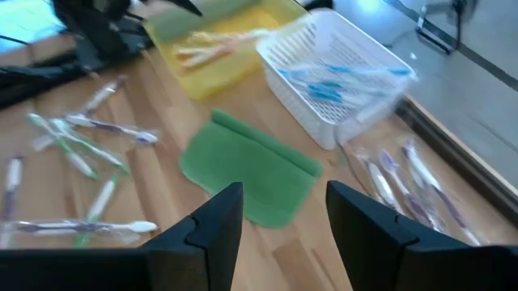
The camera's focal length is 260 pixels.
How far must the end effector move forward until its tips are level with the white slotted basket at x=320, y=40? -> The white slotted basket at x=320, y=40: 39.4 cm.
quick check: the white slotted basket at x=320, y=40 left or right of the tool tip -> Right, I think.
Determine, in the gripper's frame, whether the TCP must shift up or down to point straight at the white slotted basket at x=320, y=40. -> Move the gripper up.
